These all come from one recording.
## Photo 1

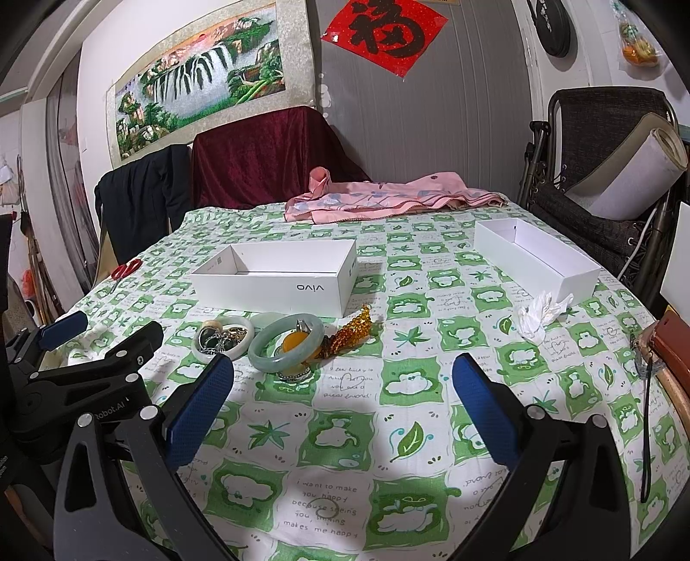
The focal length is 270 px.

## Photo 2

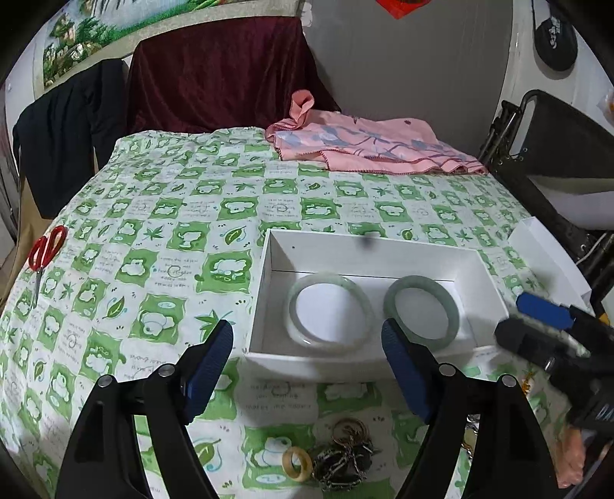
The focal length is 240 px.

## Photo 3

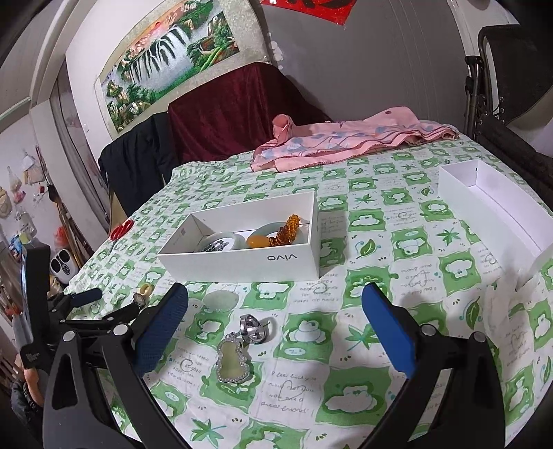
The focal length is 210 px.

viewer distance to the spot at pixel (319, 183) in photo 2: 0.309 m
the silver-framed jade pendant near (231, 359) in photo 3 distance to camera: 0.143 m
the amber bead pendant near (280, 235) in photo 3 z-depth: 0.236 m
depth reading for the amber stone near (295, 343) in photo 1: 0.200 m
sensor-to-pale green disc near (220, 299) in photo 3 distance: 0.206 m
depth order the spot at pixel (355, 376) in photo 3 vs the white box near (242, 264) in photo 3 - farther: the white box near (242, 264) in photo 3
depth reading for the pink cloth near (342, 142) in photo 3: 0.437 m
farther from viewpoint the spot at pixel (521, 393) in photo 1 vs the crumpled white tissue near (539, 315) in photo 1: the crumpled white tissue near (539, 315) in photo 1
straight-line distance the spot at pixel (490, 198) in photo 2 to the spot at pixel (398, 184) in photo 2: 0.241 m
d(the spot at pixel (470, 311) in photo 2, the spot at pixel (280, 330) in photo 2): 0.167 m
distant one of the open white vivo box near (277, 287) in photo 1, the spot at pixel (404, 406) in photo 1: the open white vivo box near (277, 287) in photo 1
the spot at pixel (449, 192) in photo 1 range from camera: 0.703 m
